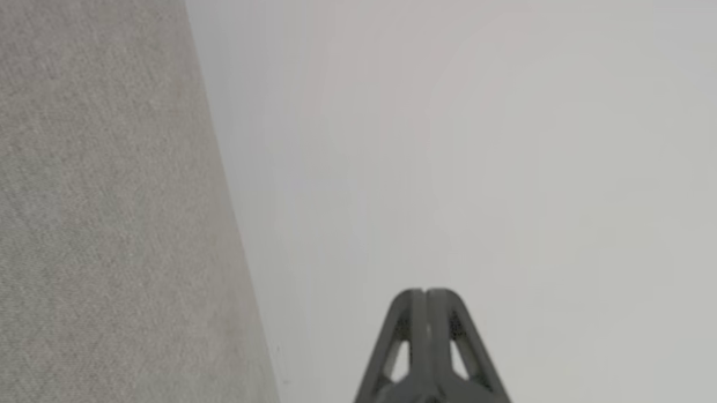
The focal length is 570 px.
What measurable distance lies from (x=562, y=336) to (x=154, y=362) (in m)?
0.55

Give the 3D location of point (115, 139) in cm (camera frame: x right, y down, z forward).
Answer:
(-10.2, -2.6, 25.4)

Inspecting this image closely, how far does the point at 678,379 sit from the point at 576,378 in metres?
0.13

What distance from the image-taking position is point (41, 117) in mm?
215

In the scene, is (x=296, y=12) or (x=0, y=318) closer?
(x=0, y=318)

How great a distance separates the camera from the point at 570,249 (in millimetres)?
620

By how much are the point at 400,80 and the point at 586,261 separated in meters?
0.30

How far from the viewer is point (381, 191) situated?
62.2 centimetres

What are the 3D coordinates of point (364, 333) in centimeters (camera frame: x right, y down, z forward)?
(0.9, 17.0, 73.7)

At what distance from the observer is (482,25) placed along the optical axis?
0.51 metres

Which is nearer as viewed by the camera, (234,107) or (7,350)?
(7,350)

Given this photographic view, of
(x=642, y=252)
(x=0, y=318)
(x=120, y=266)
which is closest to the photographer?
(x=0, y=318)

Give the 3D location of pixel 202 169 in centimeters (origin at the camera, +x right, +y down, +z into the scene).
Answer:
(-8.4, -1.8, 32.6)

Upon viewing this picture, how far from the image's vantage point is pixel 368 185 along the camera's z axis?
0.62 metres

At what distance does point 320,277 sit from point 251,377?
32.0cm

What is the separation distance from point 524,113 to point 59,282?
17.45 inches

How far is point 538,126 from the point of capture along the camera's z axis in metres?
0.55

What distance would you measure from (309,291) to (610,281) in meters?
0.36

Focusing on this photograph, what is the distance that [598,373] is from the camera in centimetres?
71.1

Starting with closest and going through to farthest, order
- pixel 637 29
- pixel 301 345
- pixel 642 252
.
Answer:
pixel 637 29 < pixel 642 252 < pixel 301 345

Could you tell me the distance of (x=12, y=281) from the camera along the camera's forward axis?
7.82 inches

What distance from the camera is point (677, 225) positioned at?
22.89 inches
